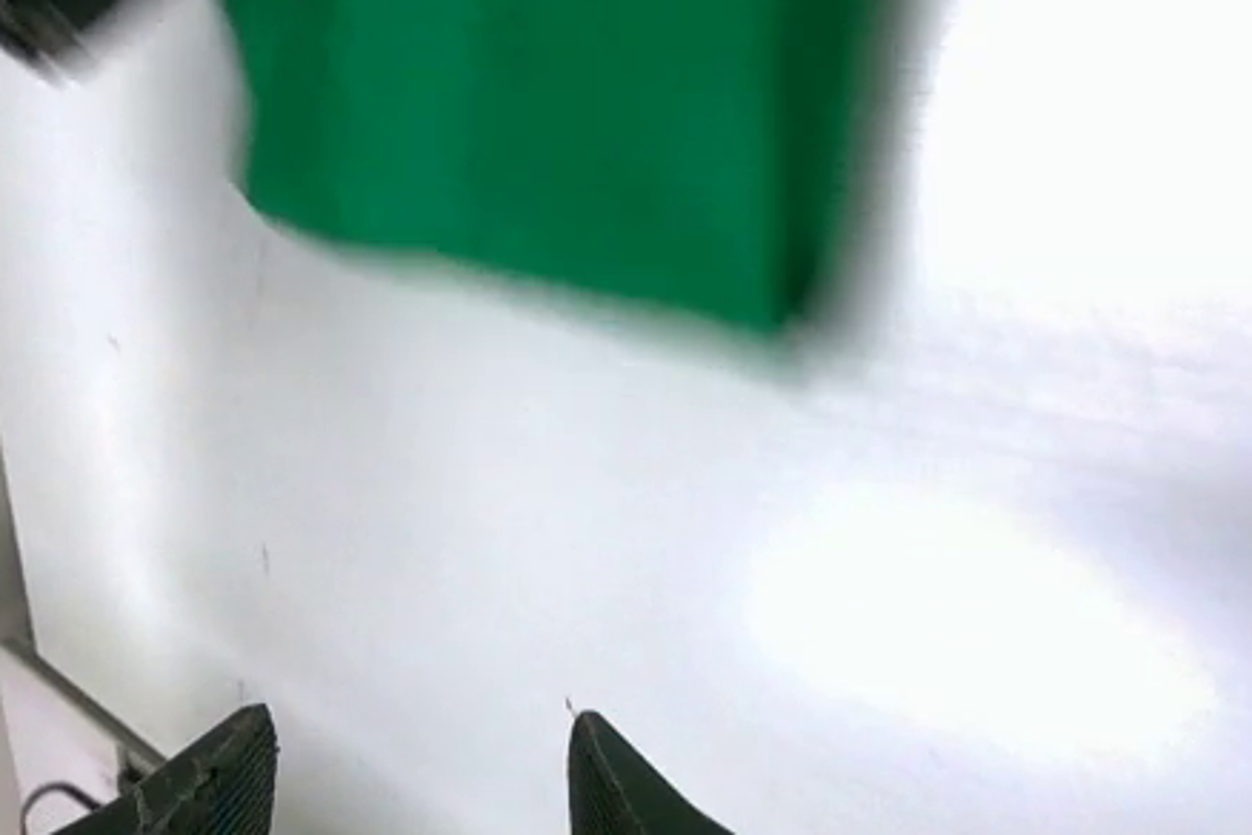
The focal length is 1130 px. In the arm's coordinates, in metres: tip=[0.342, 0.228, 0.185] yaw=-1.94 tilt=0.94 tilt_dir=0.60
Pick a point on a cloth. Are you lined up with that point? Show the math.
Cloth: pixel (604, 101)
Spot straight below the gripper: (997, 483)
Offset right in the image ≈ -0.107 m
Offset up in the image ≈ 0.080 m
Image right, in the arm's axes = (cos(yaw), sin(yaw)) = (cos(-1.94), sin(-1.94)) = (-0.361, -0.933)
Image up, in the arm's axes = (-sin(yaw), cos(yaw)) = (0.933, -0.361)
Move = offset right × image right + offset up × image up = -0.107 × (-0.361, -0.933) + 0.080 × (0.933, -0.361) = (0.113, 0.071) m
Goal = tip + move = (0.342, 0.228) + (0.113, 0.071) = (0.455, 0.299) m
Length of the move = √(0.113² + 0.071²) = 0.133 m
Lined up (within 0.02 m)? 0.133 ≥ 0.02, so no
